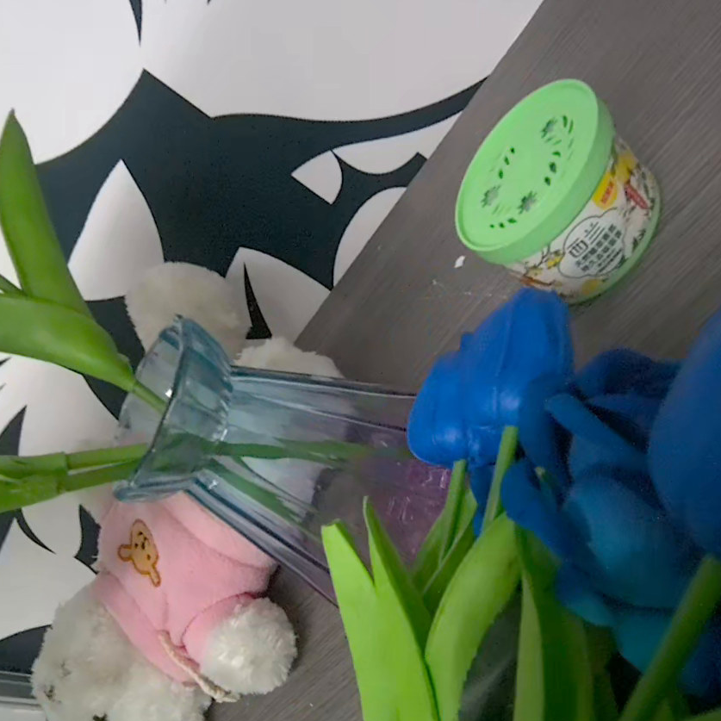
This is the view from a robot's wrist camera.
Let me know the length of the green-lidded jar. Use a full sentence.
The real-world length of the green-lidded jar comes to approximately 8.0 cm.
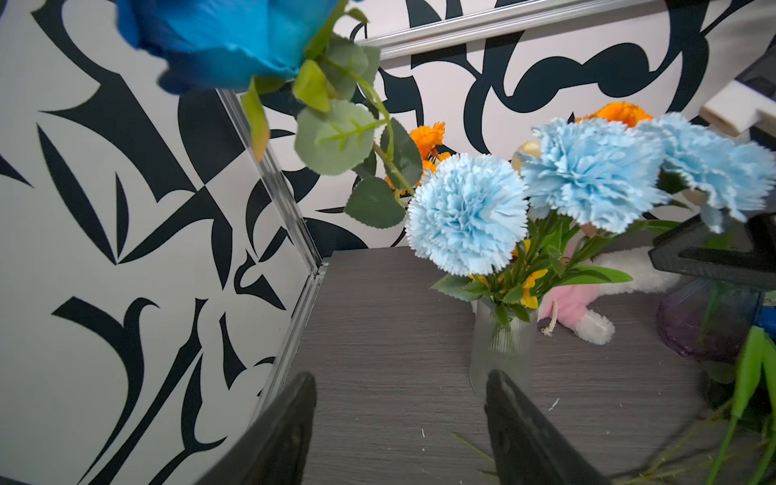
Let me know the length of the leaf at (373,206). Use a full sentence.
The real-world length of the leaf at (373,206) comes to approximately 3.2 cm.
